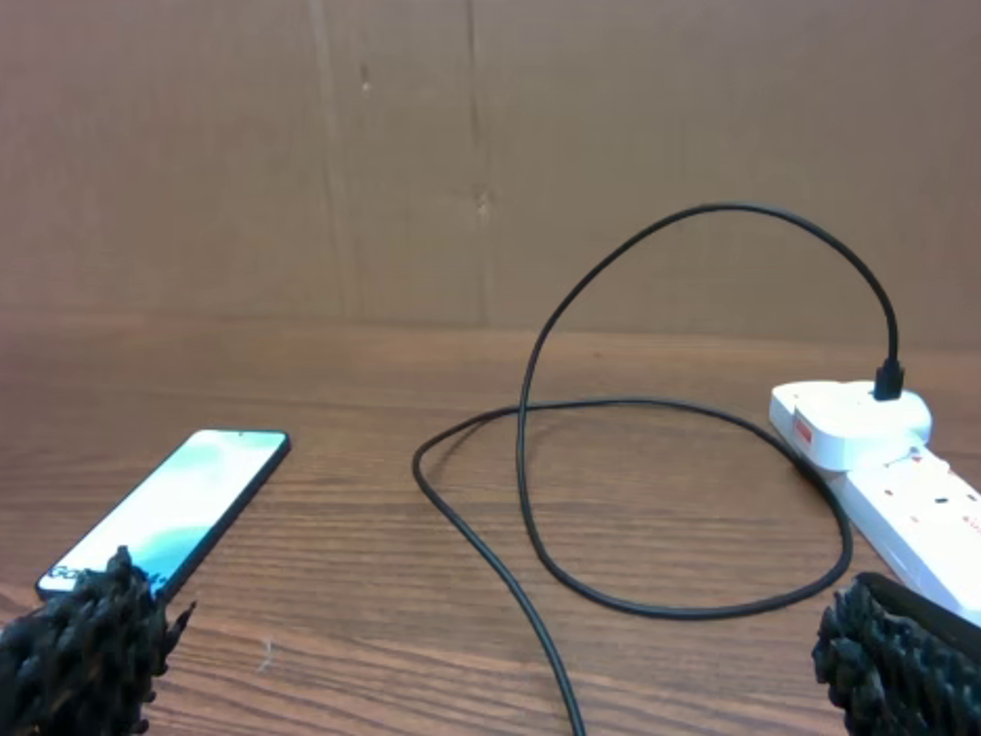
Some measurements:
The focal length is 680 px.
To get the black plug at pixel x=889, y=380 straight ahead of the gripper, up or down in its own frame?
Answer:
down
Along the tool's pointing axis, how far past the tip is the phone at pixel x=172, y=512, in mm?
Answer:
approximately 255 mm
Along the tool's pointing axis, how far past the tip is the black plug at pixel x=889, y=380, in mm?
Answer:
approximately 267 mm
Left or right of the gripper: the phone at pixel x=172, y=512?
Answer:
left
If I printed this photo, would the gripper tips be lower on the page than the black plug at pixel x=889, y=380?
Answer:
yes
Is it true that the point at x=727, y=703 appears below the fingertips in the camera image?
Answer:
yes
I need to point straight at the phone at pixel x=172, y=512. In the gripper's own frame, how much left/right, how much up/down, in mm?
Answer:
203 mm to the left, then 181 mm down
